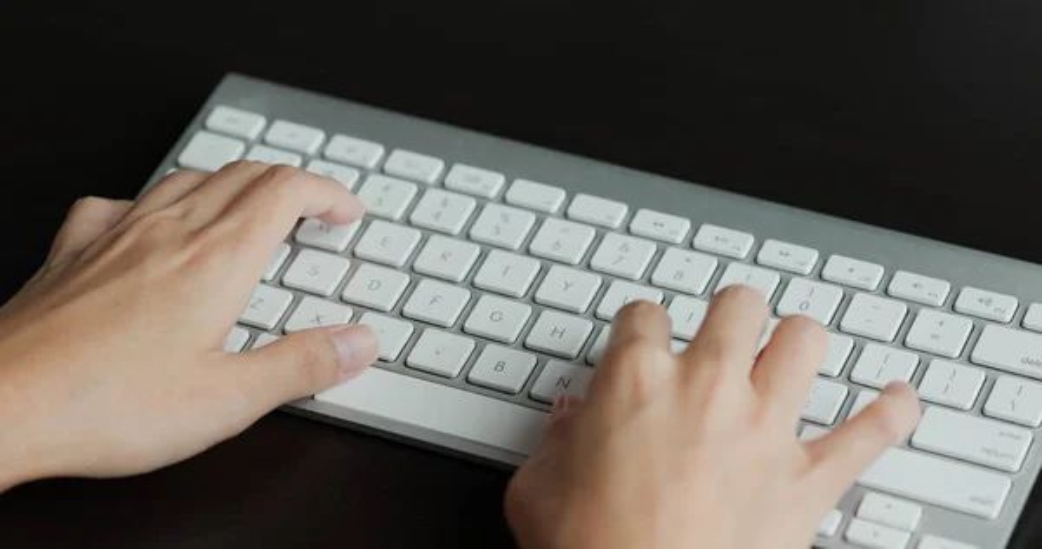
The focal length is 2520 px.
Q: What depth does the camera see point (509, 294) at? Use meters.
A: ~0.790 m.
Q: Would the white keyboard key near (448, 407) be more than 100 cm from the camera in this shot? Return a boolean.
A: False
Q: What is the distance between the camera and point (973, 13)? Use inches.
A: ~35.9 in.
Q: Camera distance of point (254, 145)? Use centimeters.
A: ~86.0 cm.
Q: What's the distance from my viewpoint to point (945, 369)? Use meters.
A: ~0.748 m.
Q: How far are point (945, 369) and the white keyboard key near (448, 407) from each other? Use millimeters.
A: ~149 mm.
